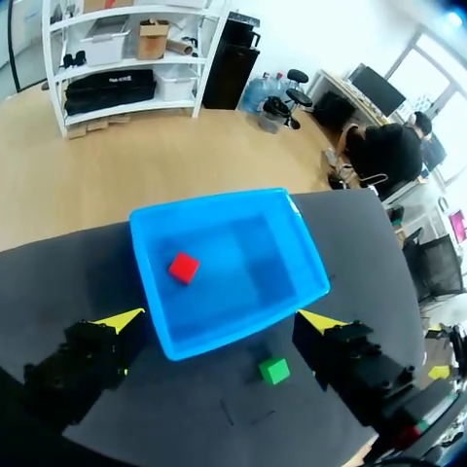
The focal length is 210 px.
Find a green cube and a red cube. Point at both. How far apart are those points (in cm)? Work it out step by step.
Green cube: at (273, 370), depth ≈ 22.5 cm
Red cube: at (183, 268), depth ≈ 24.5 cm
Gap across the image ≈ 18.2 cm
Depth gap = 24.5 − 22.5 = 2.0 cm
Straight-line distance = √(gap across the image² + depth gap²) = √(18.2² + 2.0²) = 18.3 cm
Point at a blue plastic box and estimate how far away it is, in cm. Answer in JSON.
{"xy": [261, 271], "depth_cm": 30.7}
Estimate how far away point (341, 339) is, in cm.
6.3
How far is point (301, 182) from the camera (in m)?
1.538
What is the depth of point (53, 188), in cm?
96.7
